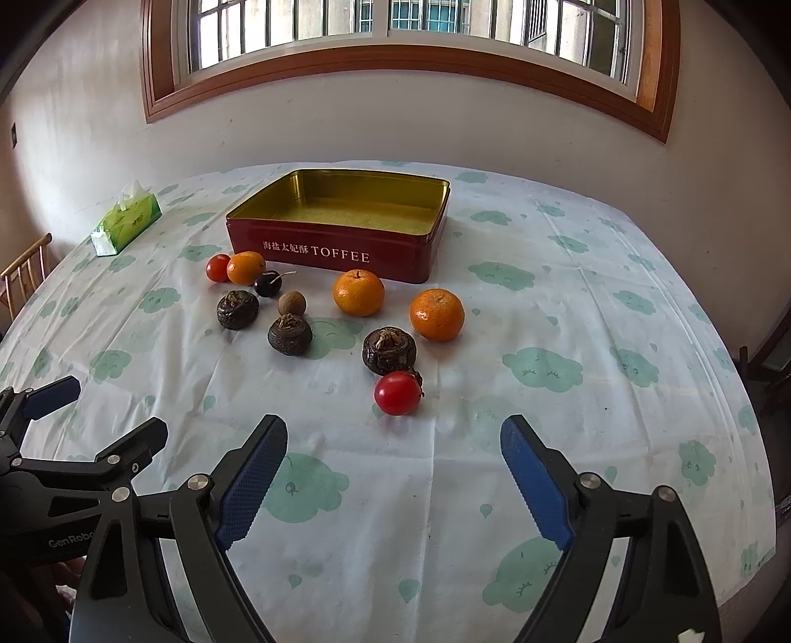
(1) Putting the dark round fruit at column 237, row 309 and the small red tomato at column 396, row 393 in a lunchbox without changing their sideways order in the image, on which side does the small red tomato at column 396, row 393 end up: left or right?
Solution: right
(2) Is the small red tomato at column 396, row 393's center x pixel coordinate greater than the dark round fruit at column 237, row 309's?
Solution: yes
